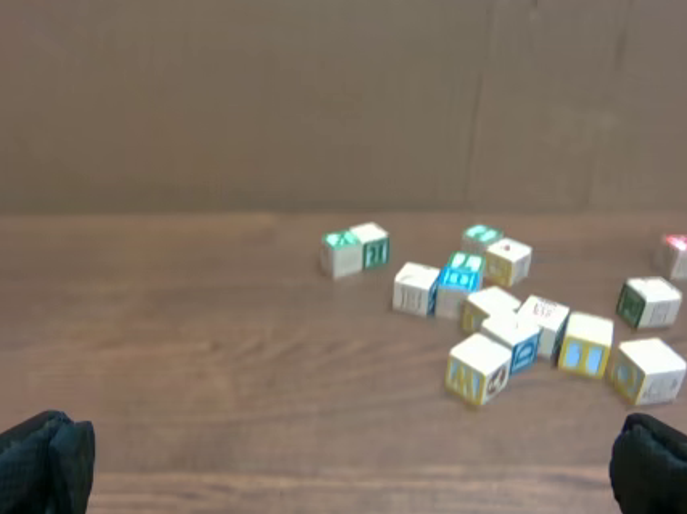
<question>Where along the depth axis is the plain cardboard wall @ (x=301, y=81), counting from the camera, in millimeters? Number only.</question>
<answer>573</answer>
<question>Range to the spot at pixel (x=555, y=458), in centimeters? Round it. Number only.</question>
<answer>31</answer>
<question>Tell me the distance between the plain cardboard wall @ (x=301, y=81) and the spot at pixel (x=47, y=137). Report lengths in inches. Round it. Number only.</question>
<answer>13</answer>
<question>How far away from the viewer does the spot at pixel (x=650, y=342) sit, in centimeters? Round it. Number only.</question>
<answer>36</answer>
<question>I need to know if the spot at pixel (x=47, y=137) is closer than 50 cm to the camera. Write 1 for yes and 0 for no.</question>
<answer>0</answer>
